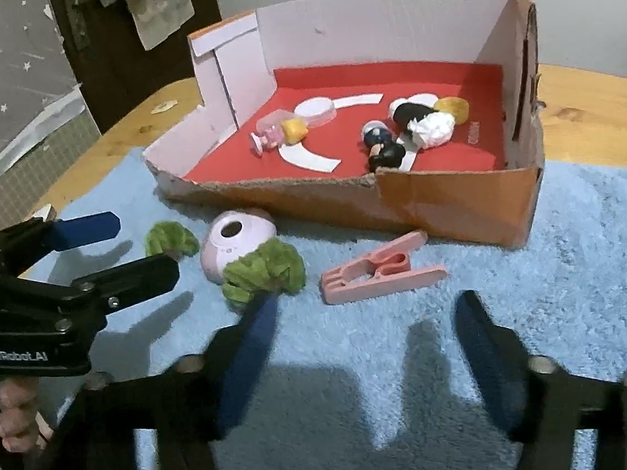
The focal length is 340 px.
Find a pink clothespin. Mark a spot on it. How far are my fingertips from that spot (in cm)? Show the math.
Where the fingertips would meet: at (366, 303), depth ≈ 12.9 cm
Pink clothespin: at (388, 264), depth ≈ 16.9 cm
Forward = object depth - fingertip depth = 16.9 - 12.9 = 4.0 cm
Right of the fingertips ≈ 1.2 cm
Down from the fingertips ≈ -0.9 cm
Total distance = sqrt(forward^2 + right^2 + down^2) = sqrt(4.0^2 + 1.2^2 + (-0.9)^2) = 4.3 cm
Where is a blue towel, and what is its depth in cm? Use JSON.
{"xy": [367, 458], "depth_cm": 11.0}
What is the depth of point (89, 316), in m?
0.089
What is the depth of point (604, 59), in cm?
97.8
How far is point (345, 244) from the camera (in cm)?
19.7
